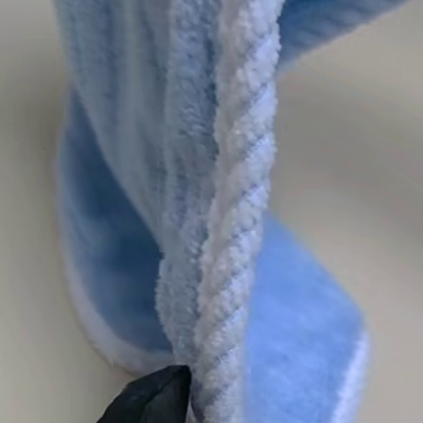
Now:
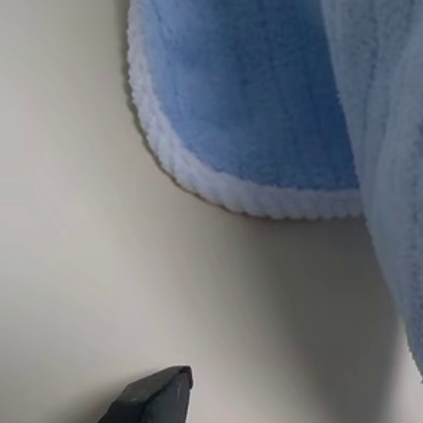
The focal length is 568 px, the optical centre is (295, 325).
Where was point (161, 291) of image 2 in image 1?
out of view
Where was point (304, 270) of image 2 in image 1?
hidden
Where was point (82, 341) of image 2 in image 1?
out of view
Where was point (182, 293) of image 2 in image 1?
out of view
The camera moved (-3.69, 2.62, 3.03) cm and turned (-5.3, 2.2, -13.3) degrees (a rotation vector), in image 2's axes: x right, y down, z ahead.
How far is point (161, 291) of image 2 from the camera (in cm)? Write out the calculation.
Same point in image 1: out of view, so can't triangulate
Depth ≈ 13.8 cm
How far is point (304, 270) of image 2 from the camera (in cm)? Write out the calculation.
Same point in image 1: hidden, so can't triangulate
Depth ≈ 16.2 cm
